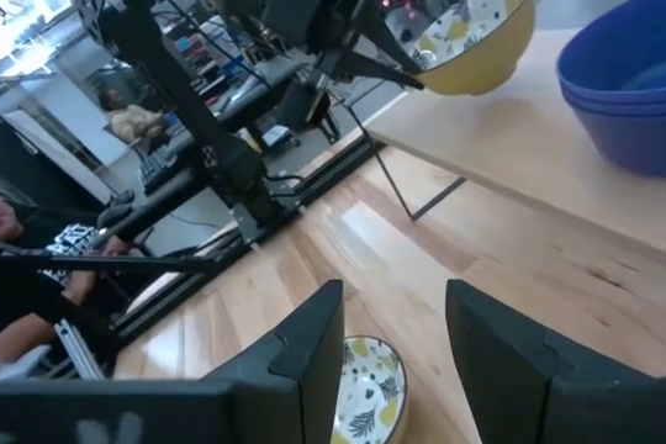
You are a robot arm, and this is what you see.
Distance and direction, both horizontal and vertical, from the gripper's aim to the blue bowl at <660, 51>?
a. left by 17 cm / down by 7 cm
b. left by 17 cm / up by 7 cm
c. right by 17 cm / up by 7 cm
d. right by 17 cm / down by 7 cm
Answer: c
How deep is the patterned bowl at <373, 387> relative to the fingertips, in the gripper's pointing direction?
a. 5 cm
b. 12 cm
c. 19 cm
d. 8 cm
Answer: c
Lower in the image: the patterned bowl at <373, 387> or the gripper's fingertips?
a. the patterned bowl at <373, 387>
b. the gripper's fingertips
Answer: a
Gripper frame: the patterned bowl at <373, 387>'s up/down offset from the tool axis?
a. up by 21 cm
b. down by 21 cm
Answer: b
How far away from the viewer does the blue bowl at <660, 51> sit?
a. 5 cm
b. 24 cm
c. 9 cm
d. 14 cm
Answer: b
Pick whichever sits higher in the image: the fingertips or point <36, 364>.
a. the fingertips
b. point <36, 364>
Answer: a
